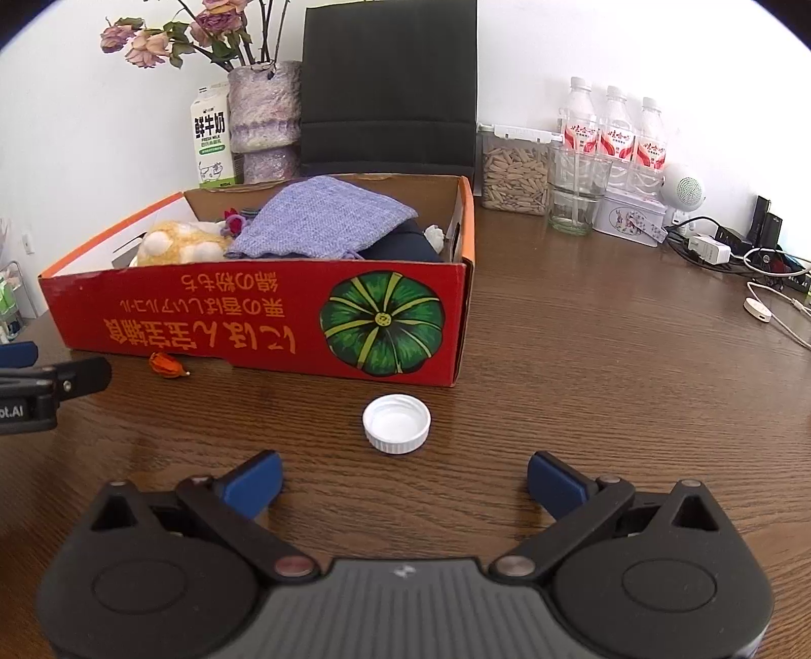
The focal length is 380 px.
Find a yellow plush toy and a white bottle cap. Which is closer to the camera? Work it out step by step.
Yellow plush toy: at (170, 243), depth ≈ 24.0 cm
White bottle cap: at (398, 419), depth ≈ 17.3 cm
Compare the depths: 17.3 < 24.0
Closer to the camera: white bottle cap
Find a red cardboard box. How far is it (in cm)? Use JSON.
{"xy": [393, 321], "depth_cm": 17.8}
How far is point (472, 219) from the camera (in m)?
0.212
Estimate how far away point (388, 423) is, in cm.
17.1
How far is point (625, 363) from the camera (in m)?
0.222
